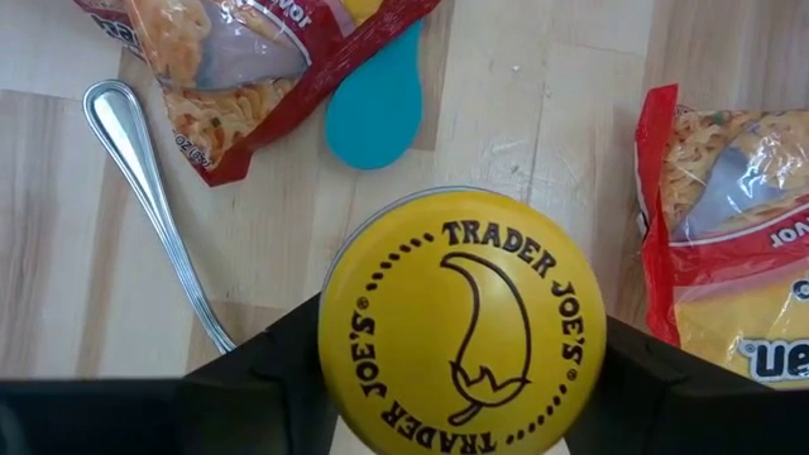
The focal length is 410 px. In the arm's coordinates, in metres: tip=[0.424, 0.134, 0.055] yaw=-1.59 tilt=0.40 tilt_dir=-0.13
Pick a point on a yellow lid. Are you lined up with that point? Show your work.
Yellow lid: pixel (462, 336)
Where the gripper would land: (444, 298)
Offset right in the picture ≈ -0.004 m
Offset up in the picture ≈ -0.001 m
Picture right, in the arm's axes = (cos(yaw), sin(yaw)) = (cos(-1.59), sin(-1.59)) = (-0.019, -1.000)
Picture up, in the arm's axes = (-sin(yaw), cos(yaw)) = (1.000, -0.019)
Move = offset right * picture right + offset up * picture up = -0.004 * (-0.019, -1.000) + (-0.001) * (1.000, -0.019) = (-0.001, 0.004) m
Goal = tip + move = (0.424, 0.134) + (-0.001, 0.004) = (0.423, 0.138) m
Length of the move = sqrt((-0.001)^2 + 0.004^2) = 0.004 m
Lined up (within 0.02 m)? 0.004 < 0.02, so yes
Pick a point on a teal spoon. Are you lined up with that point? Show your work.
Teal spoon: pixel (374, 106)
Where the gripper would land: (444, 298)
Offset right in the picture ≈ -0.020 m
Offset up in the picture ≈ 0.069 m
Picture right, in the arm's axes = (cos(yaw), sin(yaw)) = (cos(-1.59), sin(-1.59)) = (-0.019, -1.000)
Picture up, in the arm's axes = (-sin(yaw), cos(yaw)) = (1.000, -0.019)
Move = offset right * picture right + offset up * picture up = -0.020 * (-0.019, -1.000) + 0.069 * (1.000, -0.019) = (0.069, 0.019) m
Goal = tip + move = (0.424, 0.134) + (0.069, 0.019) = (0.493, 0.153) m
Length of the move = sqrt(0.069^2 + 0.019^2) = 0.072 m
Lined up (within 0.02 m)? 0.072 >= 0.02, so no
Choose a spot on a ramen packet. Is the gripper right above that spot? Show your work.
Ramen packet: pixel (248, 57)
Where the gripper would land: (444, 298)
Offset right in the picture ≈ -0.060 m
Offset up in the picture ≈ 0.074 m
Picture right, in the arm's axes = (cos(yaw), sin(yaw)) = (cos(-1.59), sin(-1.59)) = (-0.019, -1.000)
Picture up, in the arm's axes = (-sin(yaw), cos(yaw)) = (1.000, -0.019)
Move = offset right * picture right + offset up * picture up = -0.060 * (-0.019, -1.000) + 0.074 * (1.000, -0.019) = (0.075, 0.059) m
Goal = tip + move = (0.424, 0.134) + (0.075, 0.059) = (0.499, 0.193) m
Length of the move = sqrt(0.075^2 + 0.059^2) = 0.095 m
Lined up (within 0.02 m)? 0.095 >= 0.02, so no
